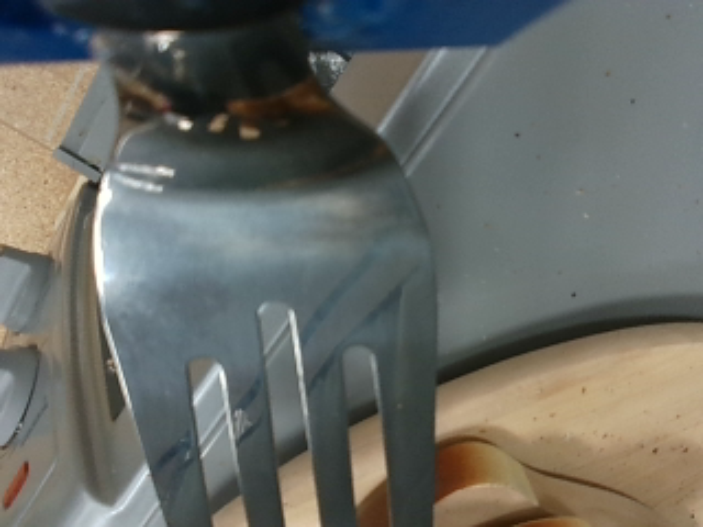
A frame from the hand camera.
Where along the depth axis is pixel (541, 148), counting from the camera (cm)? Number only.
14.3

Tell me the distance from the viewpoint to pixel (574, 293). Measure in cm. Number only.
16.4

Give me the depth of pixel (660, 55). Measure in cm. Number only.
13.7

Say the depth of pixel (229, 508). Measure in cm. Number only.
16.8

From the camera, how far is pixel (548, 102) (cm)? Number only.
13.8

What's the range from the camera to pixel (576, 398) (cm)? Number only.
15.7

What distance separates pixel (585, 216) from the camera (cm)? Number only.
15.4

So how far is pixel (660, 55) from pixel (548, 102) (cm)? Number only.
2.4

